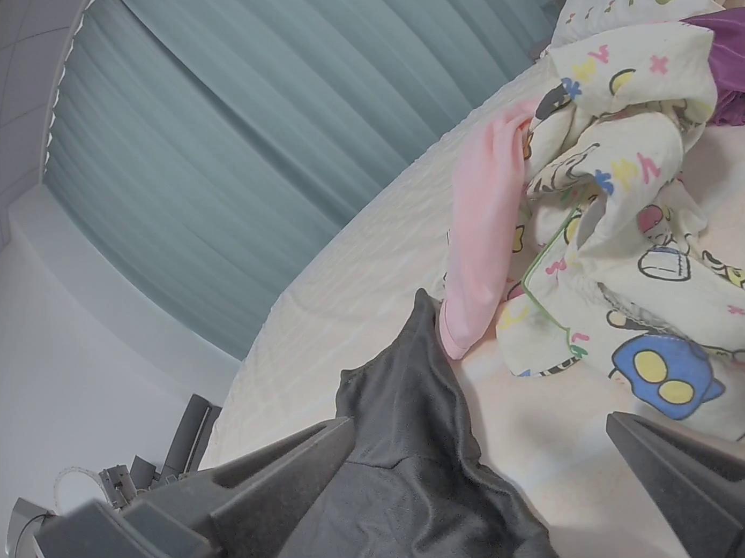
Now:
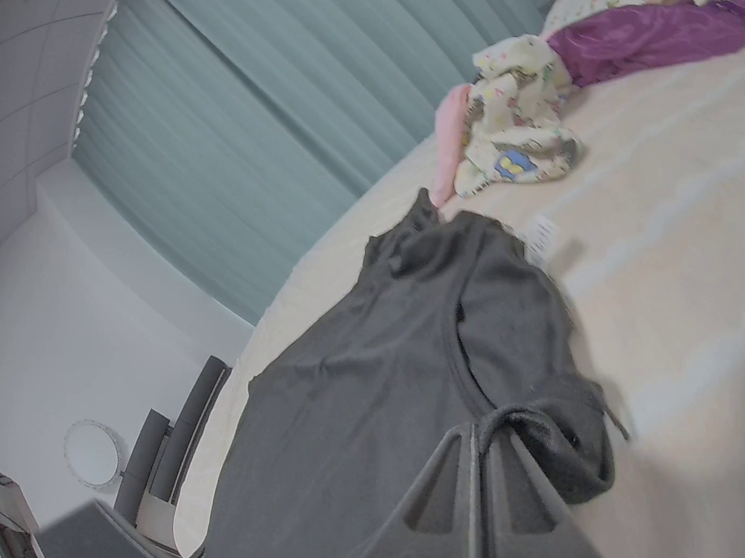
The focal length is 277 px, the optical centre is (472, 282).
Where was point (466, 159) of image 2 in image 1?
[523, 293]
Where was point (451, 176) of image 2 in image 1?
[487, 320]
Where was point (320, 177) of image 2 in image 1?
[298, 203]
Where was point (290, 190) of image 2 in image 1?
[266, 218]
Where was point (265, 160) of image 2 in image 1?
[236, 185]
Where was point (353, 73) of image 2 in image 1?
[331, 83]
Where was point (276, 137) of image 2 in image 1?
[247, 159]
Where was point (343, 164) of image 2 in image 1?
[323, 188]
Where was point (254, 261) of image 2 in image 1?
[233, 293]
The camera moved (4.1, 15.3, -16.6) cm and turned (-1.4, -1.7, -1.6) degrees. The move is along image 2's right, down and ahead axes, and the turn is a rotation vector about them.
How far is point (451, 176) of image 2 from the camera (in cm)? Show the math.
Same point in image 1: (487, 320)
Lens distortion: small
Corrected for the turn = (487, 320) rotated by (1.4, 1.7, 1.6) degrees = (494, 314)
Disparity in y = 314 - 176 = 138 px
Pixels from centre = 314 - 282 = 32 px
Depth = (focal length * move down - pixels from centre * move ahead) / disparity = (277 * 15.3 - 32 * (-16.6)) / 138 = (4238.1 - (-531.2)) / 138 = 4769.3 / 138 = 34.6 cm
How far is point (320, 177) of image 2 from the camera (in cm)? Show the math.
Same point in image 1: (298, 203)
Lens distortion: too large to triangulate
Depth: about 146.7 cm
